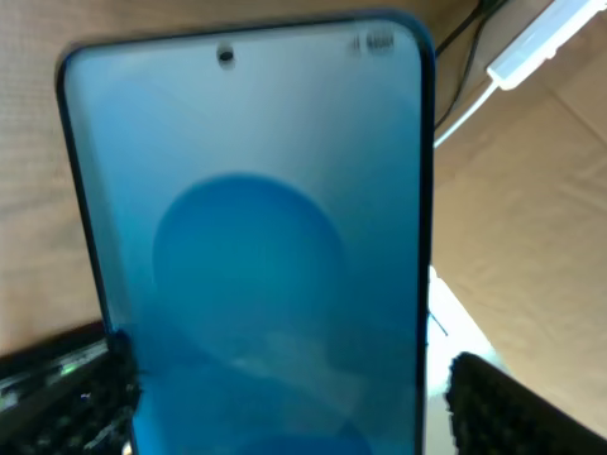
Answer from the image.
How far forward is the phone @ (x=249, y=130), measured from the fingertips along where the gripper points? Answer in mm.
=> about 8 mm
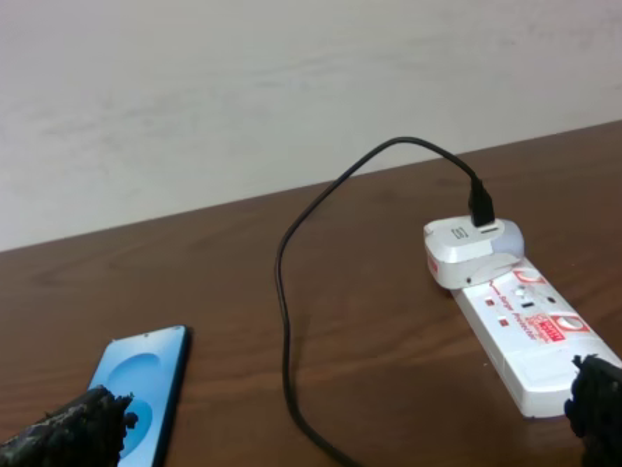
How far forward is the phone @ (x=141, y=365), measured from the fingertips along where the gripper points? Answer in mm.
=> about 209 mm
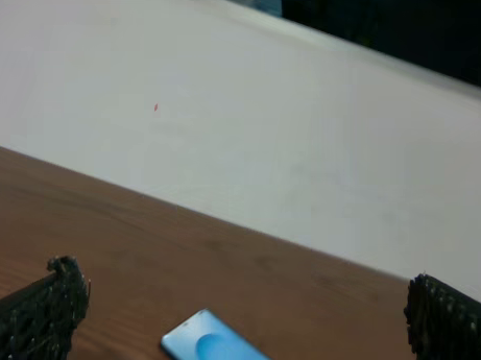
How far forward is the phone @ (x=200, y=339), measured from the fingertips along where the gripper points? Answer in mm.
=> about 169 mm
